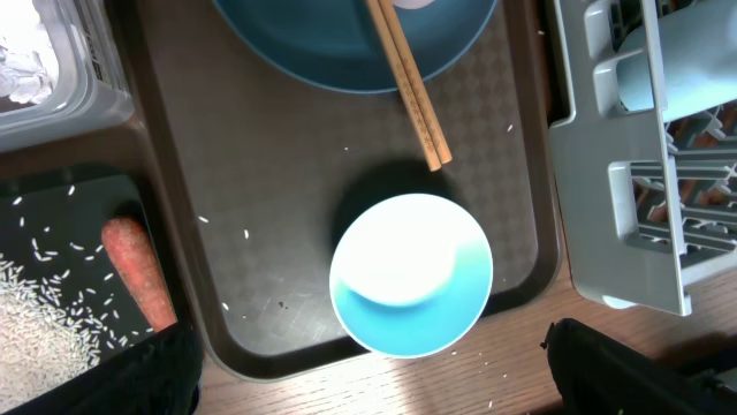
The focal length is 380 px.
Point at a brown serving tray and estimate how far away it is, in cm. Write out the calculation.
Pixel: (282, 153)
Endpoints: (160, 198), (542, 94)
Size in pixels = √((542 - 160)² + (198 - 94)²) = 396 px
Physical size ≈ 30.7 cm
Distance = focal length · physical size / size in pixels = 380 · 30.7 / 396 = 29.5 cm
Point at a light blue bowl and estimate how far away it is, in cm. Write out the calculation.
Pixel: (410, 330)
Endpoints: (388, 354), (435, 196)
Size in pixels = √((435 - 388)² + (354 - 196)²) = 165 px
Physical size ≈ 11.9 cm
Distance = focal length · physical size / size in pixels = 380 · 11.9 / 165 = 27.4 cm
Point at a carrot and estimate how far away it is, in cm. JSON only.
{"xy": [127, 242], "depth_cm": 24.7}
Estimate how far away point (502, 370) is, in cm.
34.6
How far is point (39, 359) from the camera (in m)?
0.269
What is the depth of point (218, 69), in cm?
26.7
